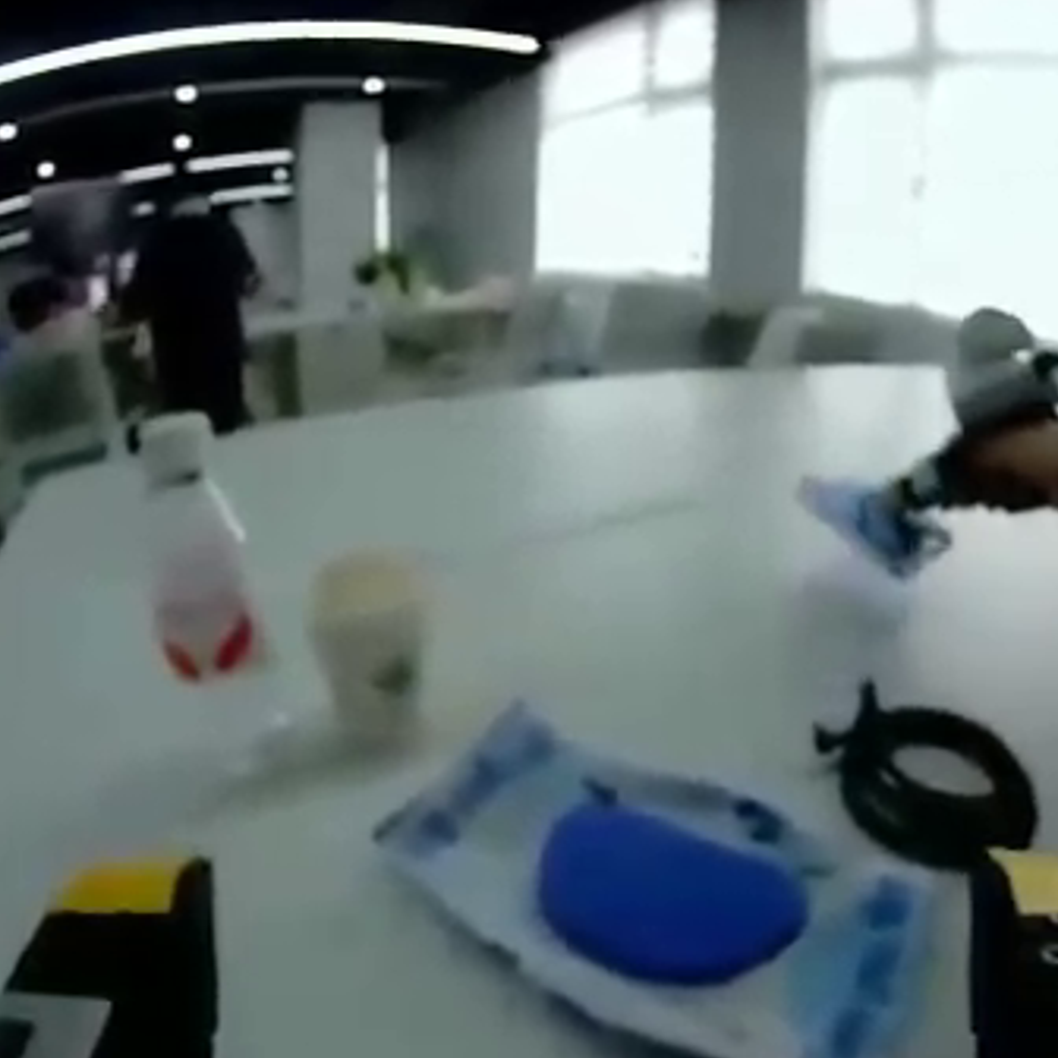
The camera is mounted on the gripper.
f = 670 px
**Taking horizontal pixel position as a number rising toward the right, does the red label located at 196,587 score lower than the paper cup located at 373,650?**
yes

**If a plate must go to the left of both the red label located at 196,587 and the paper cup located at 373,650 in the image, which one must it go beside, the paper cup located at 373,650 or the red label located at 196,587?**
the red label

